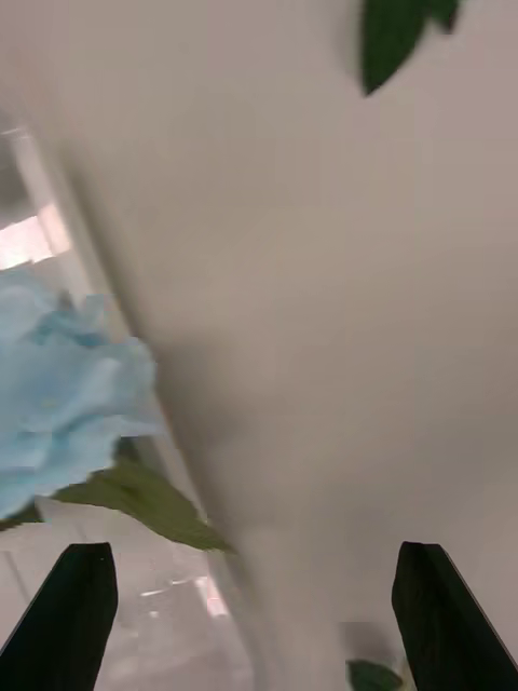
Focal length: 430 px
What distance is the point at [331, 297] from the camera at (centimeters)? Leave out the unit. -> 26.9
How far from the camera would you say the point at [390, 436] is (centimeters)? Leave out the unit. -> 27.5
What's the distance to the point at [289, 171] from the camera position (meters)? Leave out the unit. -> 0.263
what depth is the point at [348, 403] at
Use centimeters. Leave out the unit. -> 27.3
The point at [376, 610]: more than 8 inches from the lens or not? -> yes
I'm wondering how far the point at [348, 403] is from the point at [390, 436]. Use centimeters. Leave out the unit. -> 3.6
